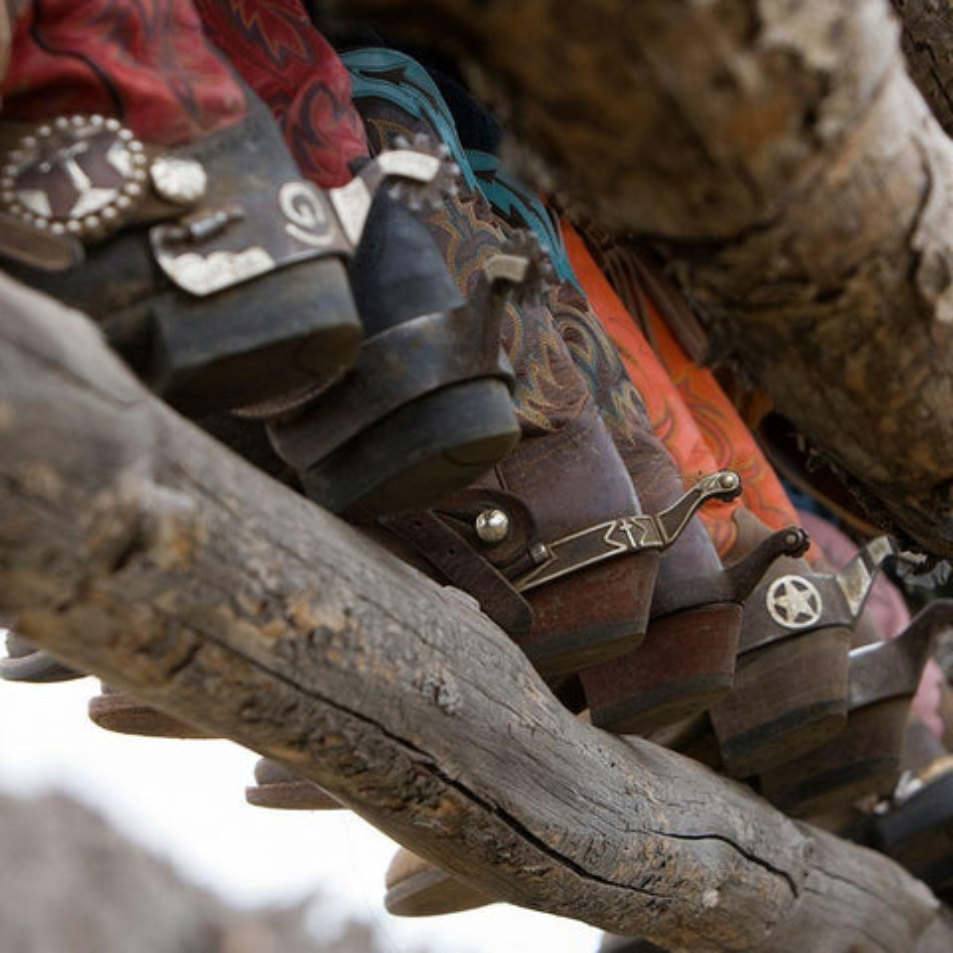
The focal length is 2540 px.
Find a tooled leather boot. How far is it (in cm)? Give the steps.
Location: (558, 443)
Endpoints: (398, 56), (594, 658)
Span in the image = √((594 − 398)² + (658 − 56)²) = 633 px
Physical span ≈ 30.0 cm
Depth = focal length × physical span / span in the image = 2540 × 30.0 / 633 = 120.4 cm
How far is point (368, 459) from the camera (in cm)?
104.4
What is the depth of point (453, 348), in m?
1.037
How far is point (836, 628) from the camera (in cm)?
139.9
